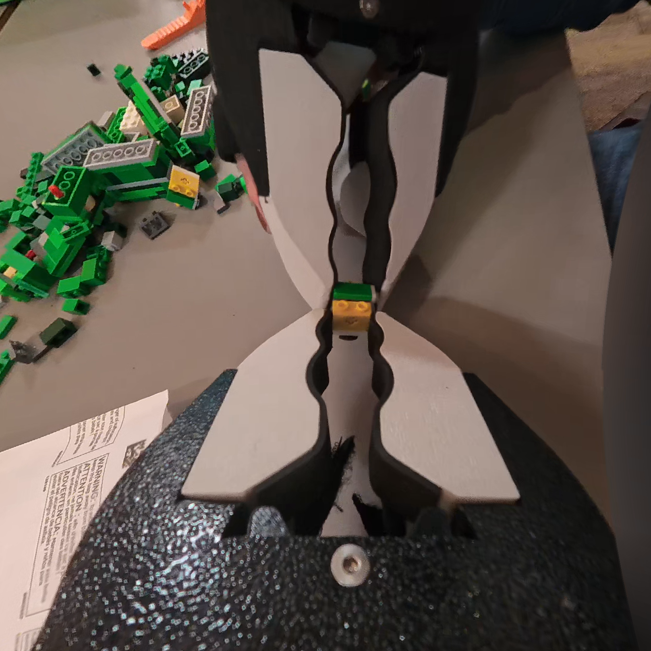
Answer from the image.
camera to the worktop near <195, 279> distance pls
about 211 mm

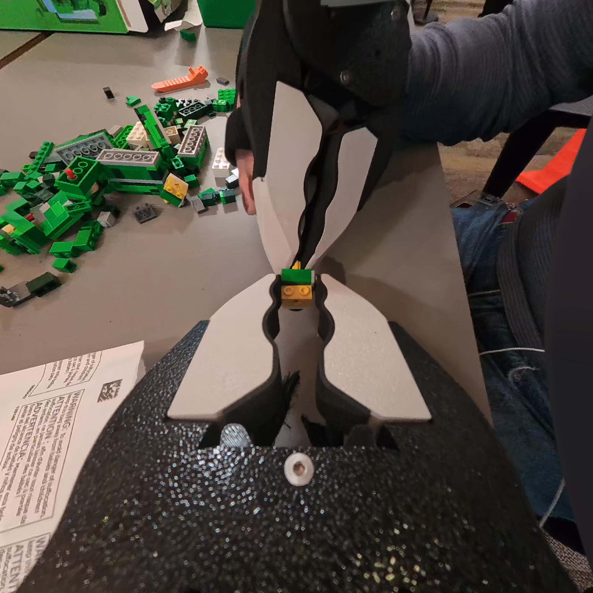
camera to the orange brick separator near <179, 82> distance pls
about 320 mm

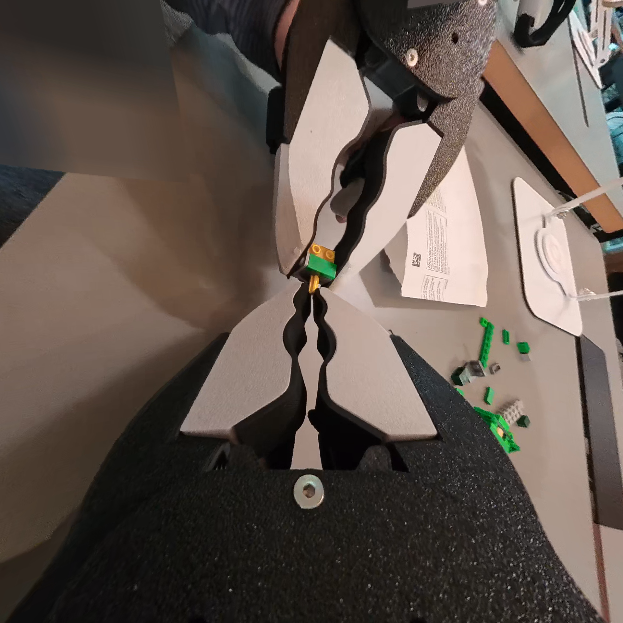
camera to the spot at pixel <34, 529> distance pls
about 103 mm

